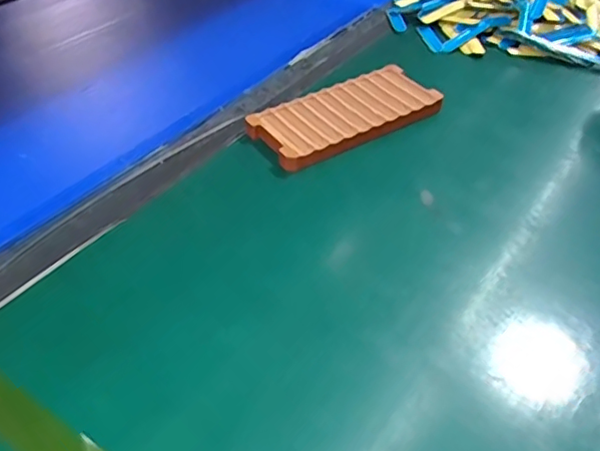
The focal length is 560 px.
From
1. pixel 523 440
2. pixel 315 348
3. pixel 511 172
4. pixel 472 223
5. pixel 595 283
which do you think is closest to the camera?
pixel 523 440

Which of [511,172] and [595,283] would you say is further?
[511,172]

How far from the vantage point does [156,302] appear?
36.5cm

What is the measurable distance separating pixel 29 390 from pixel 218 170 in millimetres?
233

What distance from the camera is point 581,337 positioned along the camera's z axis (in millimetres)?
356

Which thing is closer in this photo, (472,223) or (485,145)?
(472,223)

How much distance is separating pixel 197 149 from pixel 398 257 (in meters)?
0.204

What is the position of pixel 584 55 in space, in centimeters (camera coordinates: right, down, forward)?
(30.6, -18.2, 61.6)

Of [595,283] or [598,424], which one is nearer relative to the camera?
[598,424]

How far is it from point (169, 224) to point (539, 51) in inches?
17.75

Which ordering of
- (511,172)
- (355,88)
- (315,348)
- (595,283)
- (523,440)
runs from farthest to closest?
(355,88) → (511,172) → (595,283) → (315,348) → (523,440)

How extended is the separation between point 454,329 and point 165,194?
244mm

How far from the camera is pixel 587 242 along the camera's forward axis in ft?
1.394

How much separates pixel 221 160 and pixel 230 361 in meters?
0.201

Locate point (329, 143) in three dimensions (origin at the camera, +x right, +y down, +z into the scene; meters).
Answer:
(0.025, -0.070, 0.484)

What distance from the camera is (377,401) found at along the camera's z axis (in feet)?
1.073

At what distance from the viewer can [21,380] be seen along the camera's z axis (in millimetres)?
313

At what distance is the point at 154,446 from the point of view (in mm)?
306

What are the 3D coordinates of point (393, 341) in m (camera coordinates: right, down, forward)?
(0.060, 0.075, 0.360)

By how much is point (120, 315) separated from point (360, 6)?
554 mm

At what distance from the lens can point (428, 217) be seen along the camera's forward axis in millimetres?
439

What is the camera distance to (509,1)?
65.4cm

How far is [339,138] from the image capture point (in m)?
0.492
